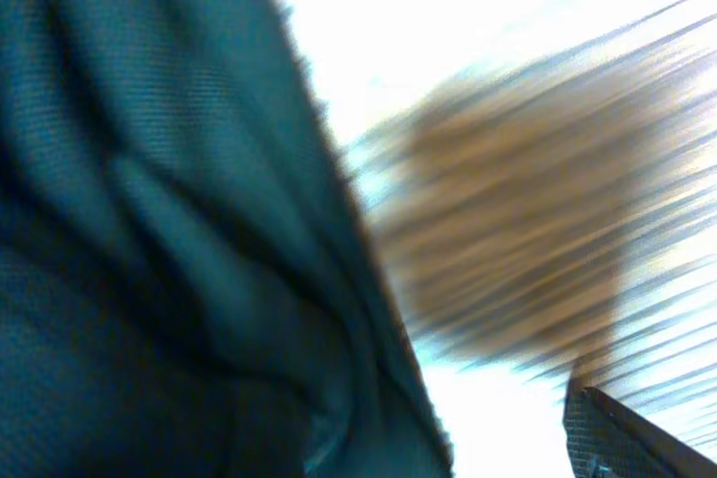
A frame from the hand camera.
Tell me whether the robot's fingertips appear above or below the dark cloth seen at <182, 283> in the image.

The robot's fingertips appear below the dark cloth seen at <182, 283> in the image.

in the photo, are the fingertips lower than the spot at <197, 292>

Yes.

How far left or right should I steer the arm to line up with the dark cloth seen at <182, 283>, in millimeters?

That's 44 mm left.

